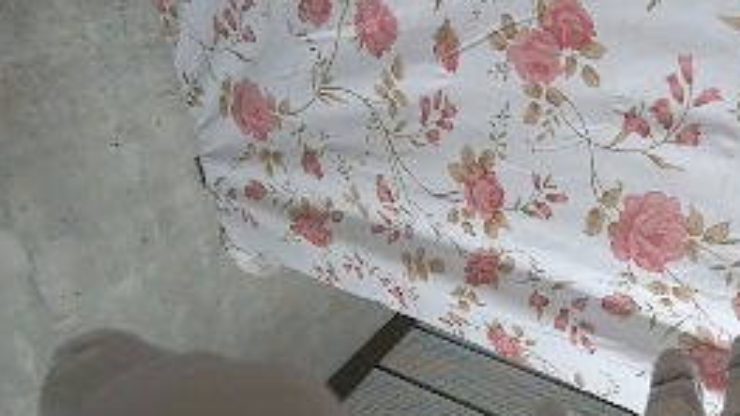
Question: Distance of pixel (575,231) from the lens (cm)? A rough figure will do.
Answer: Roughly 66 centimeters from the viewpoint.

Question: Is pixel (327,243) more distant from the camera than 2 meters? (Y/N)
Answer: N

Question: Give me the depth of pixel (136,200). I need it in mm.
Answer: Pixel (136,200) sits about 1228 millimeters away.

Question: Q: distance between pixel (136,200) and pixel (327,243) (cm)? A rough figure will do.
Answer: They're about 41 centimeters apart.

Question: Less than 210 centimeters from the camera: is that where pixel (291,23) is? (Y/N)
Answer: Y

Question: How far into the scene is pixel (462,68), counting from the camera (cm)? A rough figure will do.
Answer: 71 centimeters, roughly.

